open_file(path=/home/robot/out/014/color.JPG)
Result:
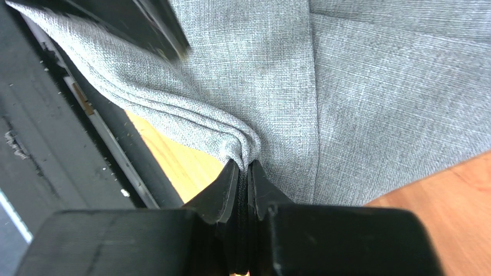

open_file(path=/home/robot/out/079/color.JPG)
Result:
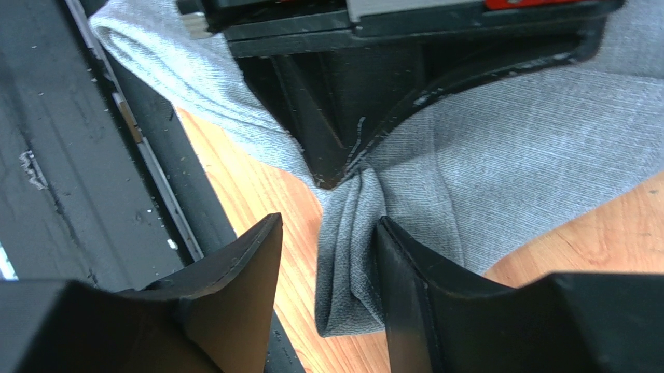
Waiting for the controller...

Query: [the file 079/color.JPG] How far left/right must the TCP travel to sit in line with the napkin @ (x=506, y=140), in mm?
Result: It comes to 85 millimeters to the right.
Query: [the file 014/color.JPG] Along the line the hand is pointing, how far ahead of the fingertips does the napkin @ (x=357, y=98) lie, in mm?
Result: 21 millimeters in the pointing direction.
